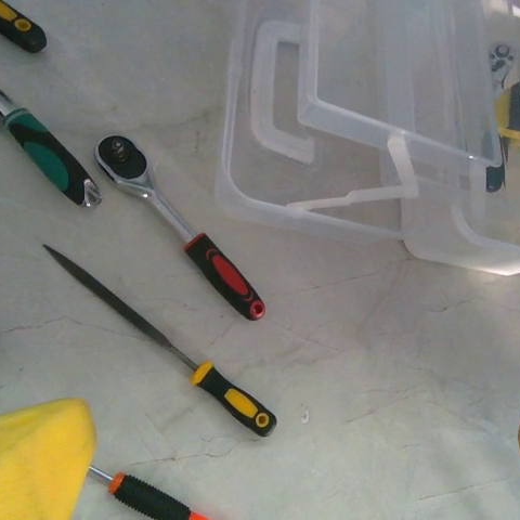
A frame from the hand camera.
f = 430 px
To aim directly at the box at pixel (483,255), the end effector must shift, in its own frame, down.
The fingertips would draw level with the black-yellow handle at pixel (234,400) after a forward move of 0.126 m.
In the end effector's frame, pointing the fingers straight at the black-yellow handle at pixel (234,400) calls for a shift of 0.042 m to the left and 0.115 m down.
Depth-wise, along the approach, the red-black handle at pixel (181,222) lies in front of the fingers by 0.196 m.
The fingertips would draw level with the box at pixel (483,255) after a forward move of 0.237 m.
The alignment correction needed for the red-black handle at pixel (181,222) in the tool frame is 0.081 m to the left and 0.028 m down.
